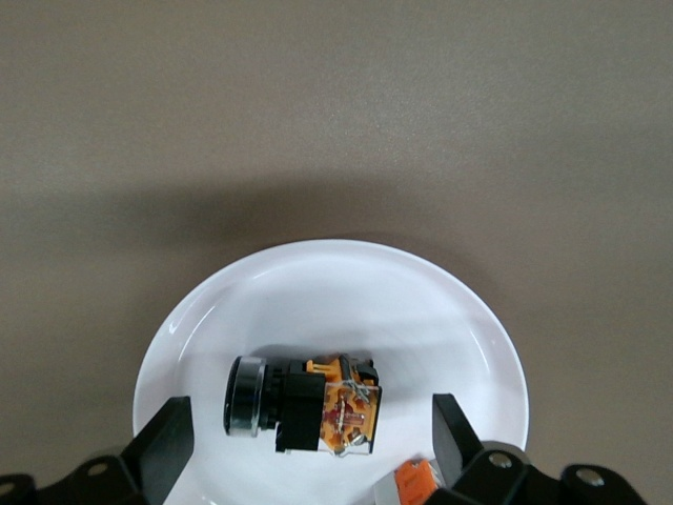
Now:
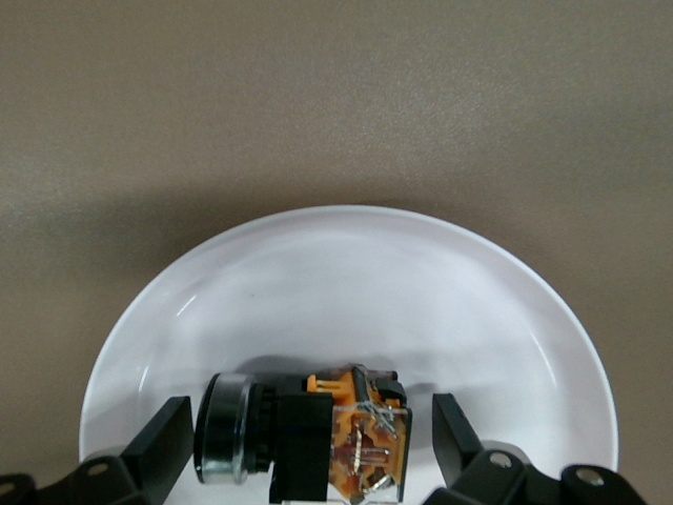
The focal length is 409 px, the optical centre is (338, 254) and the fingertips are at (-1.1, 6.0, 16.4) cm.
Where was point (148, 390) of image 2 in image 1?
[184, 366]
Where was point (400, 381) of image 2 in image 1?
[374, 367]
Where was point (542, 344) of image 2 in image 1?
[481, 345]
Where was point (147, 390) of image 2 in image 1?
[184, 366]
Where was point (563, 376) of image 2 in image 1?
[494, 368]
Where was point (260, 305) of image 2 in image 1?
[271, 306]
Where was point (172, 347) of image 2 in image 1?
[204, 335]
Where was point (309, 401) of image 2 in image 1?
[308, 378]
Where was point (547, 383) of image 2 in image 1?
[483, 372]
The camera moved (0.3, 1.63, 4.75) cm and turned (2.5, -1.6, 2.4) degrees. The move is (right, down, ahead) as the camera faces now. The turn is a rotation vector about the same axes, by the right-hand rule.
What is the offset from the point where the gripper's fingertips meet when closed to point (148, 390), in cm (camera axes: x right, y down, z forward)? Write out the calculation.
Same point in image 1: (184, 366)
Lens distortion: small
Corrected for the turn = (184, 366) rotated by (-2.5, 1.6, -2.4) degrees = (200, 390)
Disparity in x = 200 - 148 = 52 px
Pixels from centre = 200 - 338 = -138 px
Depth = (focal length × move right - pixels from centre × move ahead) / disparity = (409 × 0.3 - (-138) × 4.75) / 52 = (122.7 - (-655.5)) / 52 = 778.2 / 52 = 15.0 cm
Right of the camera ≈ -7.1 cm
Down from the camera ≈ 5.1 cm
Offset = (right, down, depth) - fingertips = (-7.1, 5.1, 15.0) - (-1.1, 6.0, 16.4) = (-6.0, -0.9, -1.4) cm
Between the fingers? no
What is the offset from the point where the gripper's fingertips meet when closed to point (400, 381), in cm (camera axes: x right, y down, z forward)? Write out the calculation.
Same point in image 1: (374, 367)
Lens distortion: small
Corrected for the turn = (374, 367) rotated by (-2.5, 1.6, -2.4) degrees = (391, 385)
Disparity in x = 391 - 400 = -9 px, too small to triangulate
Depth ≈ 15.2 cm
Right of the camera = (x - centre x) × depth / focal length = (400 - 338) × 15.2 / 409 = 2.3 cm
Down from the camera = (y - centre y) × depth / focal length = (381 - 254) × 15.2 / 409 = 4.7 cm
Offset = (right, down, depth) - fingertips = (2.3, 4.7, 15.2) - (-1.1, 6.0, 16.4) = (3.4, -1.3, -1.2) cm
Between the fingers? maybe
